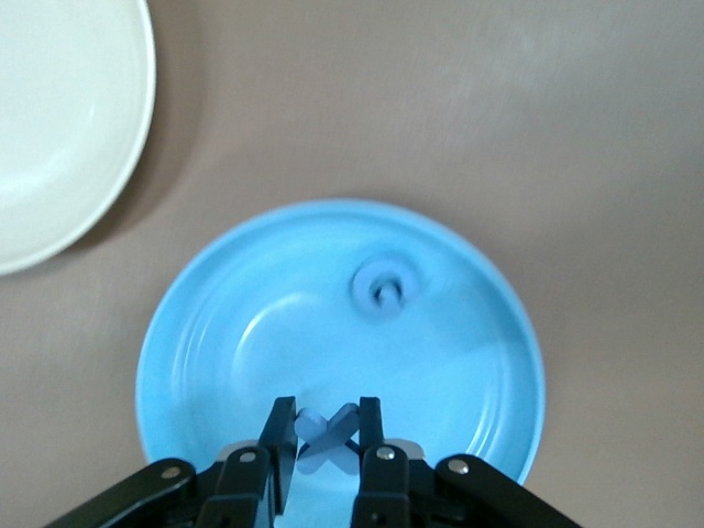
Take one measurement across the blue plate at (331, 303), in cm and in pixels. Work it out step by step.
Physical size: about 18.7 cm
Edge pixels: (148, 330), (537, 345)
Apparent size = sqrt((537 - 148)^2 + (345 - 330)^2) = 389 px
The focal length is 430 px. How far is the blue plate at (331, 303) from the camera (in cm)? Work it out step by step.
Distance = focal length * physical size / apparent size = 430 * 18.7 / 389 = 20.7 cm
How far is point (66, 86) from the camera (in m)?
0.211
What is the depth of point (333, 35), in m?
0.210
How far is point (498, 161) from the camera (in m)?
0.217
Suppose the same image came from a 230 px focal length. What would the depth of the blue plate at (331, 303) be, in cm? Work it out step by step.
Distance = focal length * physical size / apparent size = 230 * 18.7 / 389 = 11.1 cm
